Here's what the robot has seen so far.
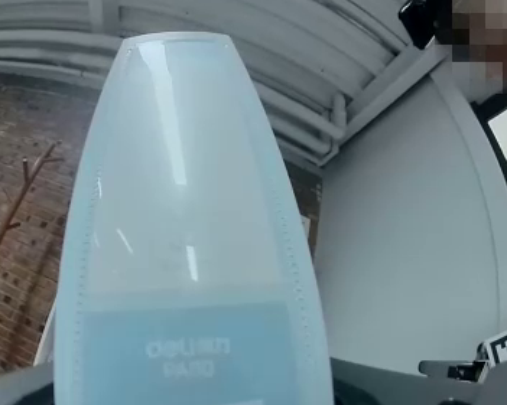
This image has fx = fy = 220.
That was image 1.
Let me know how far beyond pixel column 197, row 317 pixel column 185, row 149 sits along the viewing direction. I'd say 3.4 cm.
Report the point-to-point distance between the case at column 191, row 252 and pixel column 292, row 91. 189.5 cm
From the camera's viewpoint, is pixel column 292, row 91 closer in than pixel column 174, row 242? No
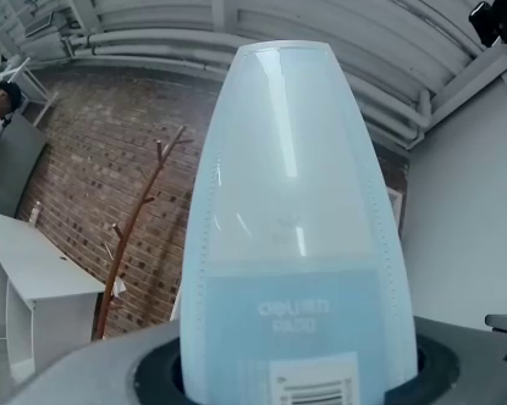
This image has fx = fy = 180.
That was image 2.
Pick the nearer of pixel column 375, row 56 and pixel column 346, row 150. The nearer one is pixel column 346, row 150.
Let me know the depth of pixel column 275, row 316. 5.8 cm from the camera.
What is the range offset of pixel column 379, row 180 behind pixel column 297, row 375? The gap is 2.8 cm.
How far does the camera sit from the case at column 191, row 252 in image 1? Maybe 7.0 cm.
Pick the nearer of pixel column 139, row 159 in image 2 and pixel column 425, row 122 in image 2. Pixel column 425, row 122 in image 2.
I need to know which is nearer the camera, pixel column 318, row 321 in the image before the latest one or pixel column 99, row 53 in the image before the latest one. That would be pixel column 318, row 321 in the image before the latest one.
